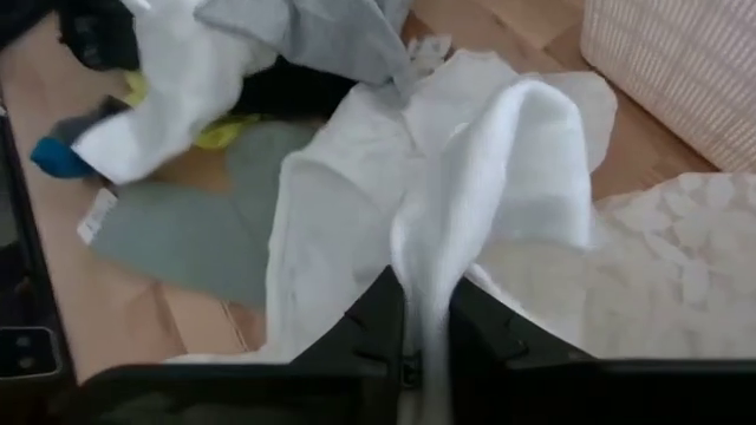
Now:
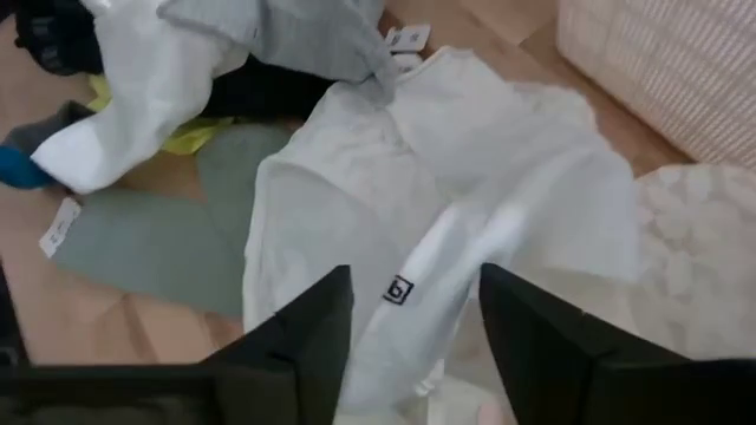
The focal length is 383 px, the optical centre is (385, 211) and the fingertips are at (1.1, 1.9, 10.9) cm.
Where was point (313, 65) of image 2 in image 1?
[337, 66]
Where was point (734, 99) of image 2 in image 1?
out of view
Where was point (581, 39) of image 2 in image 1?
[605, 43]
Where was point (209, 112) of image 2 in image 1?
[239, 110]
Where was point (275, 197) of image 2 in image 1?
[298, 193]
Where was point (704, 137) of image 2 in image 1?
[728, 145]
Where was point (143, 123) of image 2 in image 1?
[177, 119]
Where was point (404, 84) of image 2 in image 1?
[421, 86]
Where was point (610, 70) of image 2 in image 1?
[633, 74]
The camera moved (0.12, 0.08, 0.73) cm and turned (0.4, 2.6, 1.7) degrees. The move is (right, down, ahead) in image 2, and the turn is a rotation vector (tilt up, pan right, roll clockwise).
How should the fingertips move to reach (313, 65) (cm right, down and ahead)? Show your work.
Match in image 1: (337, 66)
Lens distortion: small
With the camera's turn undone = (337, 66) rotated by (-0.4, -2.6, -1.7) degrees = (315, 70)
Disparity in y = 70 - 65 = 5 px, too small to triangulate
Depth: about 26.5 cm
Right of the camera = (x - centre x) * depth / focal length = (313 - 385) * 26.5 / 383 = -5.0 cm
Down from the camera = (y - centre y) * depth / focal length = (65 - 211) * 26.5 / 383 = -10.1 cm
Offset = (right, down, depth) - fingertips = (-5.0, -10.1, 26.5) - (1.1, 1.9, 10.9) = (-6.1, -12.0, 15.6) cm
Would the fingertips close on that exact spot? no
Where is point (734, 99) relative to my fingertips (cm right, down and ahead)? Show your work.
Match in image 1: out of view, so can't triangulate
Depth: about 17.9 cm
Right of the camera: about 16.5 cm
Down from the camera: about -5.3 cm
Offset = (right, down, depth) - fingertips = (16.5, -5.3, 17.9) - (1.1, 1.9, 10.9) = (15.4, -7.2, 7.0) cm
Would the fingertips close on that exact spot? no
